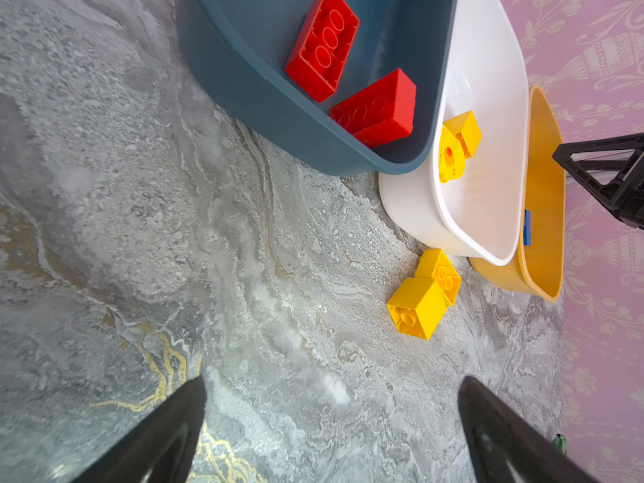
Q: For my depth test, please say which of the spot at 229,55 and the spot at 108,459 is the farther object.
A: the spot at 229,55
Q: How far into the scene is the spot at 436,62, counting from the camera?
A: 19.5 centimetres
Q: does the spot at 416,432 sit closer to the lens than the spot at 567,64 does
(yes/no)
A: yes
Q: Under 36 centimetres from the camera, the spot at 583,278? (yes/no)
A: no
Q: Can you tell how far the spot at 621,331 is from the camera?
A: 56.0 centimetres
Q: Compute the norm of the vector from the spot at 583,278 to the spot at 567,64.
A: 45.8 centimetres
